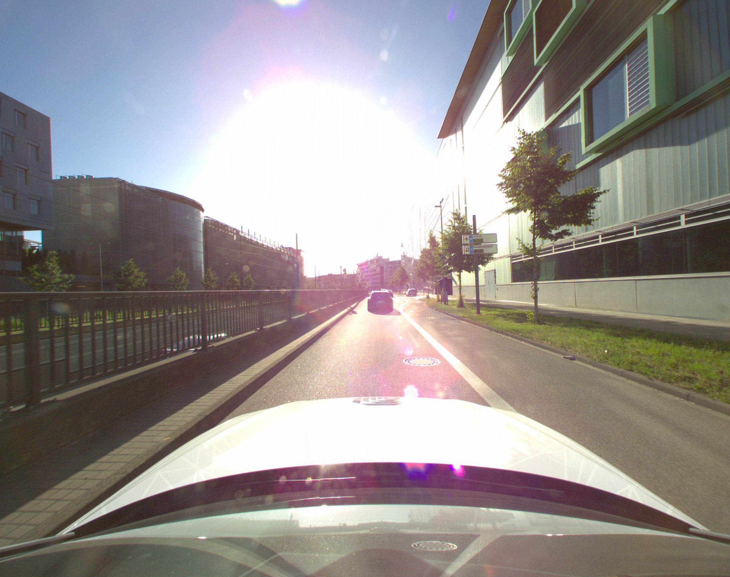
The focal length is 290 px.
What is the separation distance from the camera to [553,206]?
389 inches

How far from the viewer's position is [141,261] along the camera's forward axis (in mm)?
57916

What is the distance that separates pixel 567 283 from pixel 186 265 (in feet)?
252

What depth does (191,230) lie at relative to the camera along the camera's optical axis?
72268mm

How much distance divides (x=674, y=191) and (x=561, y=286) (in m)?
7.39

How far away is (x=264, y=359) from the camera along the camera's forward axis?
5.78m

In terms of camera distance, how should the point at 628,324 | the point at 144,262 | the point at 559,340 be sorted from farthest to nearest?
1. the point at 144,262
2. the point at 628,324
3. the point at 559,340

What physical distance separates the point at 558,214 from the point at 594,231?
20.0ft

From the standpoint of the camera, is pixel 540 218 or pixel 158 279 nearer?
pixel 540 218

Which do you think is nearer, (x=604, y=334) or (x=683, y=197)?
(x=604, y=334)

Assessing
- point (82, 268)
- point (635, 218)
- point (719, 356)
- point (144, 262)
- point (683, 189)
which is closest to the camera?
point (719, 356)

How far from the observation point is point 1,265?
1533 inches

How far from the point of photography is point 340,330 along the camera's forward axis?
1099cm

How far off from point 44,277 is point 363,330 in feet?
132

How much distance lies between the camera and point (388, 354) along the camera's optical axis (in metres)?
6.72

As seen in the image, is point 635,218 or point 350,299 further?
point 350,299

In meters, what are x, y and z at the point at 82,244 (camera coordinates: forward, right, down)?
(53.42, -50.77, -7.83)

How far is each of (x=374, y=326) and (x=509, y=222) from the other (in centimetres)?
1795

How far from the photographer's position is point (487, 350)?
22.5 ft

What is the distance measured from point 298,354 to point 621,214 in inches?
585

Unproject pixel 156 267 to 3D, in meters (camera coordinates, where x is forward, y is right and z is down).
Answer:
(64.66, -45.73, -4.49)

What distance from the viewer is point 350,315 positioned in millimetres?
16943

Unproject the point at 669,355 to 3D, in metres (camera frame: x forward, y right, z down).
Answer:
(5.09, 5.52, 1.20)
